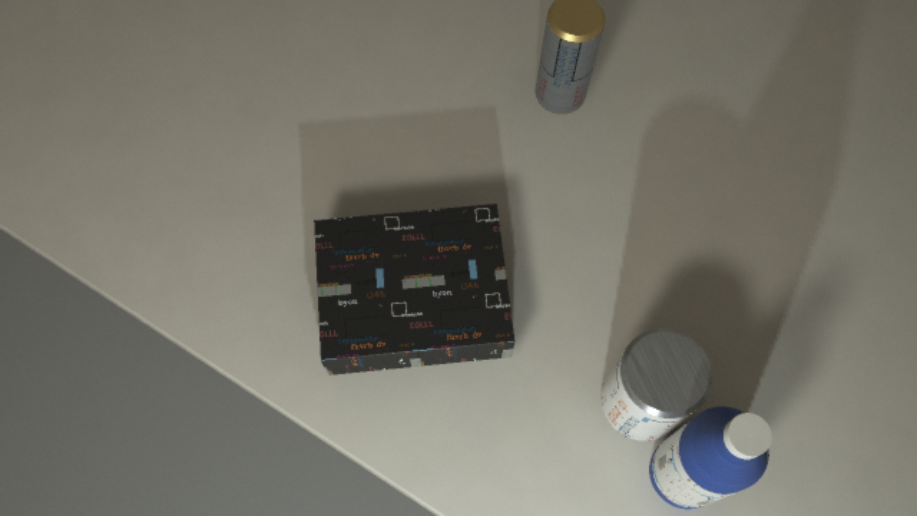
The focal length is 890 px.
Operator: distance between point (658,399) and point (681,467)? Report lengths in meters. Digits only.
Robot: 0.055
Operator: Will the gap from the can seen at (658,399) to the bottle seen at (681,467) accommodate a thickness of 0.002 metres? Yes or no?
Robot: Yes
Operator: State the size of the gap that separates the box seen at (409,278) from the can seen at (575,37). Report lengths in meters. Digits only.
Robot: 0.140
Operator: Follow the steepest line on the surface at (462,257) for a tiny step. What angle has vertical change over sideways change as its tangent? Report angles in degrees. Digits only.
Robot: 0
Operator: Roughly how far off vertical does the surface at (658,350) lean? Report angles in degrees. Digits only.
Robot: 90
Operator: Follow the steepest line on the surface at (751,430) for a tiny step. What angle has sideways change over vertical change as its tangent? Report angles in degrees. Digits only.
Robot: 90
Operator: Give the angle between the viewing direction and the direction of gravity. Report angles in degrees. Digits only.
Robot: 22
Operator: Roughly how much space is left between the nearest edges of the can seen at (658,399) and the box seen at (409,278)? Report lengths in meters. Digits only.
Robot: 0.087
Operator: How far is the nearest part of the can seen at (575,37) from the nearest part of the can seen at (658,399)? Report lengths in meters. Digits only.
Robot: 0.267
